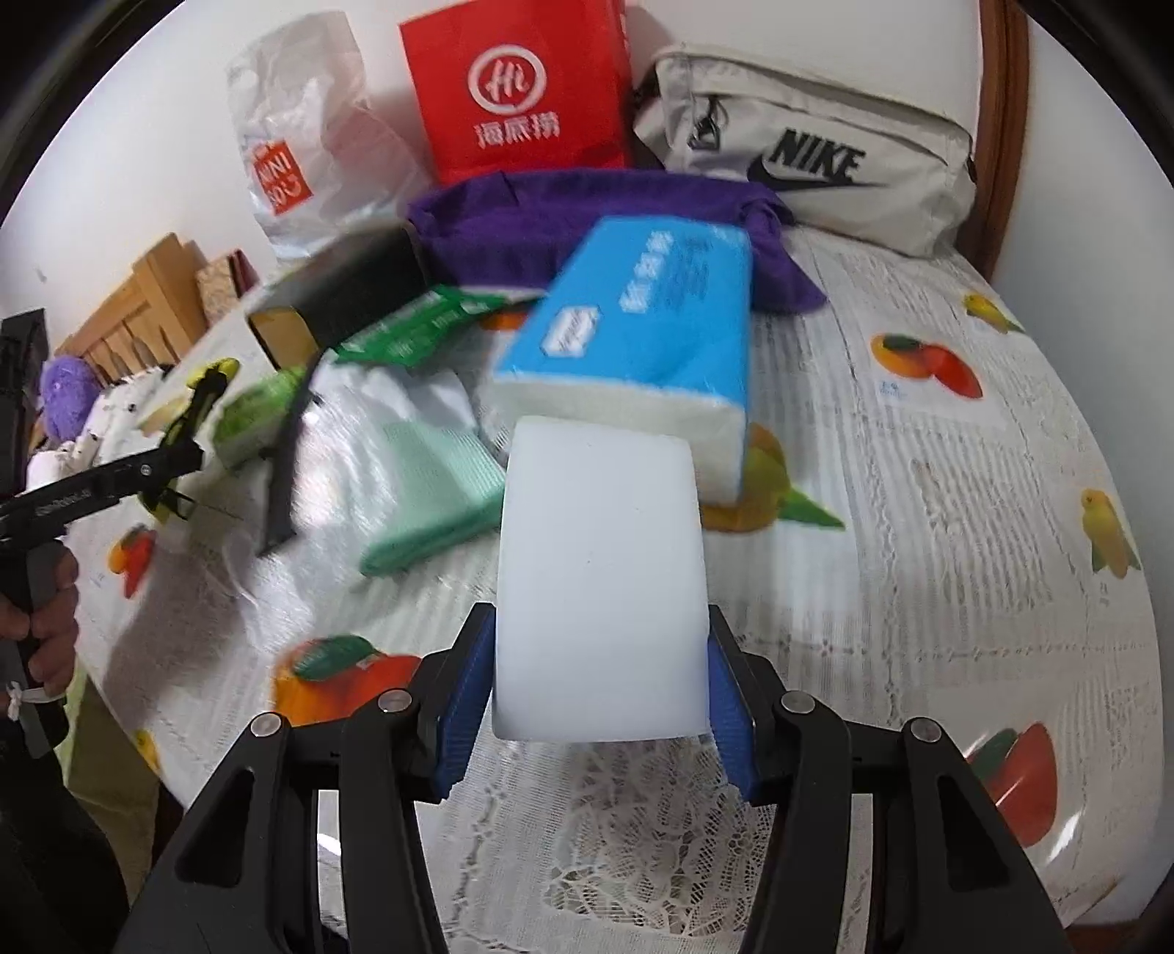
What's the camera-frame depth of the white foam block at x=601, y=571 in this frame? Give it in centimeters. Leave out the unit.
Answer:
10.6
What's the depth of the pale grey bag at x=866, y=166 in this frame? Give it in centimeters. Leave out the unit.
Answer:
27.8
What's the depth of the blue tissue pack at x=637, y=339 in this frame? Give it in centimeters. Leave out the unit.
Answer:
14.7
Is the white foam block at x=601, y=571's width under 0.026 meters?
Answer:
no
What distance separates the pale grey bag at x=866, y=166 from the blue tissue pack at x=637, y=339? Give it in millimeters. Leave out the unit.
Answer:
373
